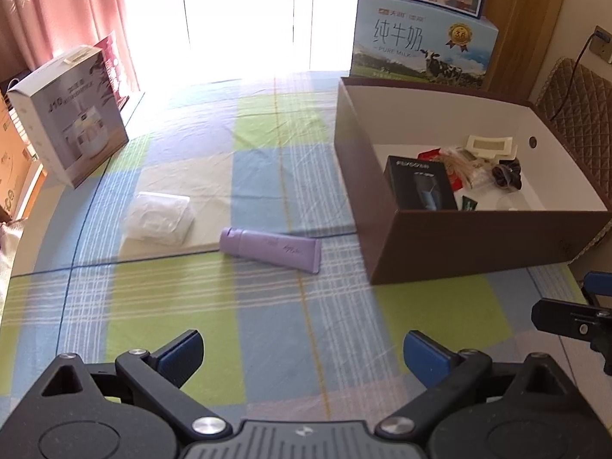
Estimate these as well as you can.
- If a hook dragged the black shaver box at (420, 188) horizontally until it lined up with the picture's centre, would it move left or right?
- left
- For someone behind the camera facing the same way, is the black shaver box at (420, 188) on their right-hand side?
- yes
